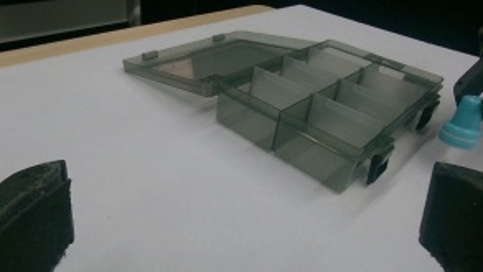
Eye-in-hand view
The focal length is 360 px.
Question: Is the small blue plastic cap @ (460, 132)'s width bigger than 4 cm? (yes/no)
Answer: No

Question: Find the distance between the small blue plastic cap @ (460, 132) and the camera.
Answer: 27.5 cm

